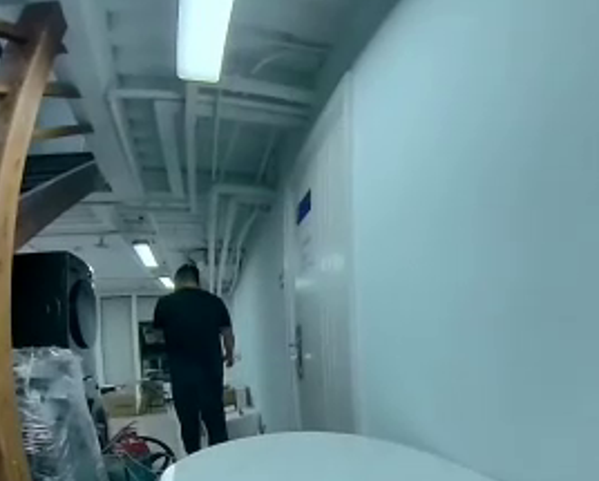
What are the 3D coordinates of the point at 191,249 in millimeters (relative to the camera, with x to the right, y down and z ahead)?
(-1222, 71, 3995)

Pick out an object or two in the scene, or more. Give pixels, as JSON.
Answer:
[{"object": "person", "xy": [193, 361]}]

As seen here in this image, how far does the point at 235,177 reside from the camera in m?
2.824

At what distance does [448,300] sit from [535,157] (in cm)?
34.1

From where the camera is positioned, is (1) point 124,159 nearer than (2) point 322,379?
No

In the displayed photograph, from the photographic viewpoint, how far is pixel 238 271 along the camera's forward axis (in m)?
4.056

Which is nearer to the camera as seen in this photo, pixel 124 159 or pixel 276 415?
pixel 124 159

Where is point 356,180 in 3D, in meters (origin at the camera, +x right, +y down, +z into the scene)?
(0.194, -0.218, 1.230)

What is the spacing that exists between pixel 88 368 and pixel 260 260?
1655 millimetres

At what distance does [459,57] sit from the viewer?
73.6 cm

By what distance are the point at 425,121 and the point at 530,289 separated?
537mm

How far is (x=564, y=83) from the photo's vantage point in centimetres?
45.4

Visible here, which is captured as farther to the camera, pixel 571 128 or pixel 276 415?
pixel 276 415

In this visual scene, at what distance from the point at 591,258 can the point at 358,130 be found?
0.995 metres

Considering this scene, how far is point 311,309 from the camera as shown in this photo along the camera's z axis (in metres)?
1.694

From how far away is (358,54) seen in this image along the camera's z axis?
4.406 ft

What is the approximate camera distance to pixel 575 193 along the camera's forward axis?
41.3 centimetres

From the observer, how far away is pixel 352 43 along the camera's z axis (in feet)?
4.720
